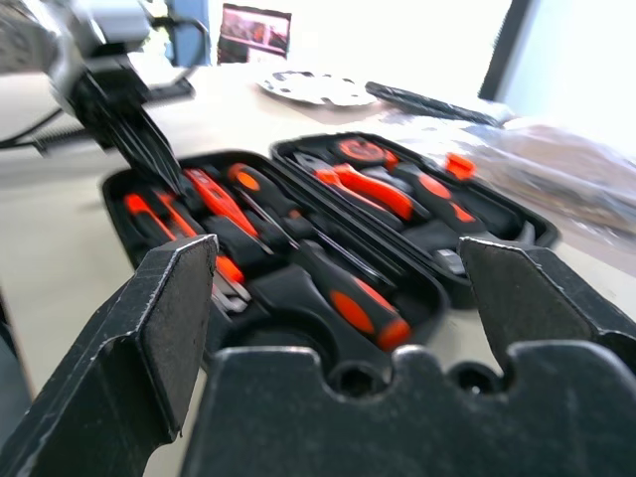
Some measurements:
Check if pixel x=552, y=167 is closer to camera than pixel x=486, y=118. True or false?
True.
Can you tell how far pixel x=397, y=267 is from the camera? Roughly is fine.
25 centimetres.
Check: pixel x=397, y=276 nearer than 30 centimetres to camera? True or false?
True.
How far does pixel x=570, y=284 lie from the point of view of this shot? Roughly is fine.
7 centimetres.
